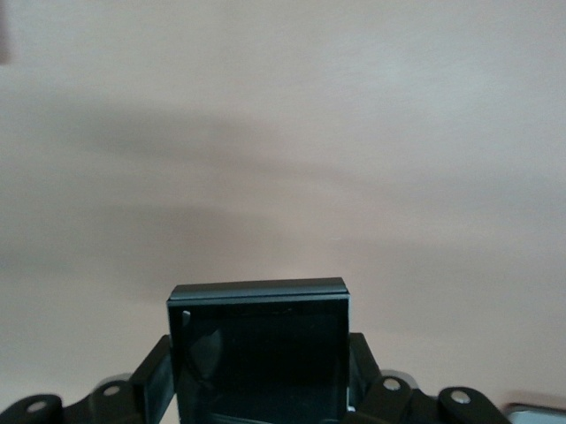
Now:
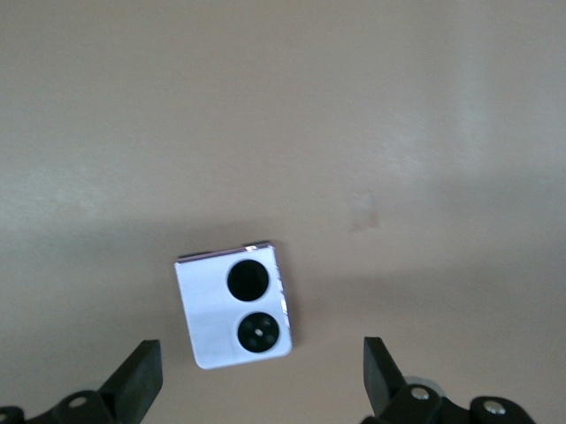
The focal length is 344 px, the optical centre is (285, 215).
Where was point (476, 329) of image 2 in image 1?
[198, 101]
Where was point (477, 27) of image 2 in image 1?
out of view
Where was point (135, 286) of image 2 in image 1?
out of view
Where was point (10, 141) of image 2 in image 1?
out of view
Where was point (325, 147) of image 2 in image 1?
out of view
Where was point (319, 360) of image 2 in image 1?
[25, 84]
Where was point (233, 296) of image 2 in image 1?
out of view
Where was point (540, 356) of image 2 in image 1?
[257, 149]
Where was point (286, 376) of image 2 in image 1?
out of view
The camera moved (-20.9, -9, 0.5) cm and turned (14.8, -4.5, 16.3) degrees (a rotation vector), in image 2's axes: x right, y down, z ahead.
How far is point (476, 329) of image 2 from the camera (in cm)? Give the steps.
Same point in image 1: (198, 101)
Lens distortion: small
Without the rotation = (198, 101) rotated by (-14.8, 4.5, -16.3) degrees = (214, 217)
Parallax in x = 214 - 476 = -262 px
Pixels from centre = 214 - 285 = -71 px
Depth = (focal length * move right - pixels from centre * move ahead) / parallax = (344 * (-20.9) - (-71) * 0.5) / (-262) = (-7189.6 - (-35.5)) / (-262) = -7154.1 / (-262) = 27.3 cm
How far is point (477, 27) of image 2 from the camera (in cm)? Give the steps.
Same point in image 1: out of view, so can't triangulate
Estimated depth: about 25.5 cm
